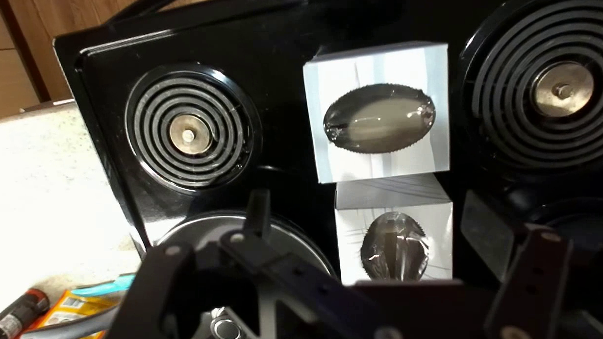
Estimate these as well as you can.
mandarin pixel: No mandarin in view
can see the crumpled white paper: NO
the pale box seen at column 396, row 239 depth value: 359 millimetres
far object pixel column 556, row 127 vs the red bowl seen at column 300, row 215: Can't see any red bowl
